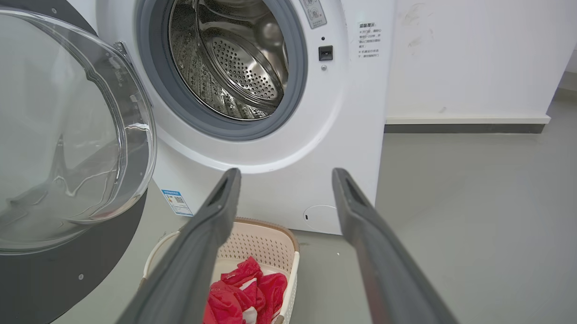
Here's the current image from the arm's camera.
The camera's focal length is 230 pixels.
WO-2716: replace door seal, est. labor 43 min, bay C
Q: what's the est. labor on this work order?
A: 43 min
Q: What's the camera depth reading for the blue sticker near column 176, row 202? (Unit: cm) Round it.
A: About 72 cm.
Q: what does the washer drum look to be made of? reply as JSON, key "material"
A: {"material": "metal"}
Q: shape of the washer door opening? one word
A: Round
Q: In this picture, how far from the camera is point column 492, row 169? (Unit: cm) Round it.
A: About 79 cm.
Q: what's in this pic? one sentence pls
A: A gripper is in front of an open, empty front-loading washing machine, with a basket of red and white fabric on the floor below it.
